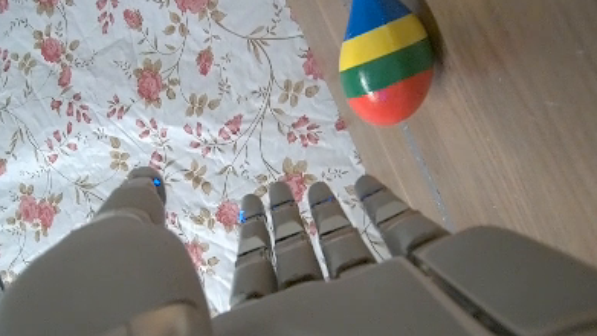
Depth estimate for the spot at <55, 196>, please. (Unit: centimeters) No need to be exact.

approximately 65 centimeters

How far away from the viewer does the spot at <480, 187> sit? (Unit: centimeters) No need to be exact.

approximately 27 centimeters

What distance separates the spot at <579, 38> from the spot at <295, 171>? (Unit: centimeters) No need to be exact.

approximately 50 centimeters

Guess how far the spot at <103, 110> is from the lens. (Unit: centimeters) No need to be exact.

approximately 64 centimeters

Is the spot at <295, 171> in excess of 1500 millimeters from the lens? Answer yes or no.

no

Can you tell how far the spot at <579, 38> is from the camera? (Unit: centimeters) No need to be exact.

approximately 16 centimeters

